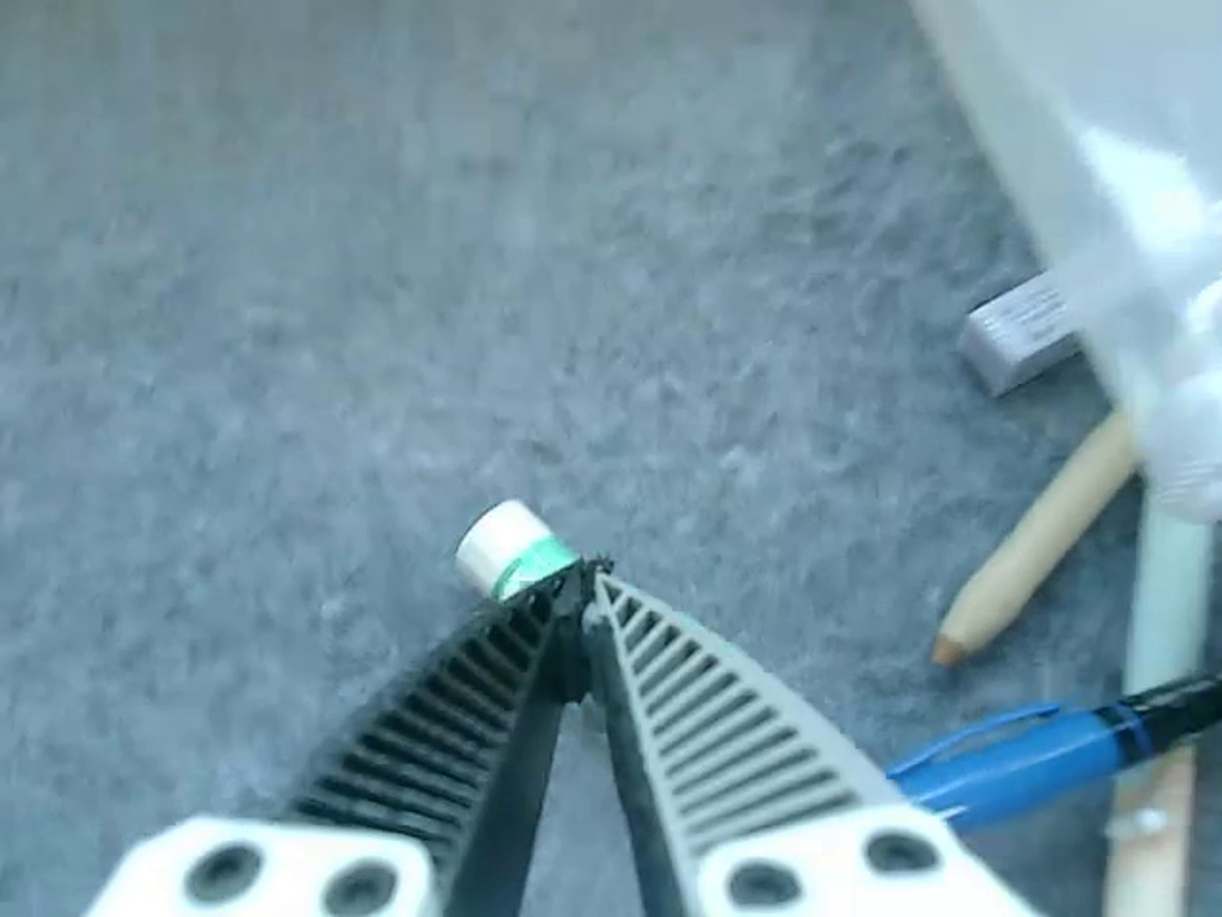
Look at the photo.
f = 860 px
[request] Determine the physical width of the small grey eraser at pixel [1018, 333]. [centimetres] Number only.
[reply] 2.6
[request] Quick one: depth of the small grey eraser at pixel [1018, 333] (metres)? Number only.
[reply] 0.200
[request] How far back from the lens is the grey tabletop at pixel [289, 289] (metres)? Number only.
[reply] 0.231
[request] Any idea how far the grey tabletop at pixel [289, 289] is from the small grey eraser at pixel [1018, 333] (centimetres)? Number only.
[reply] 18.4
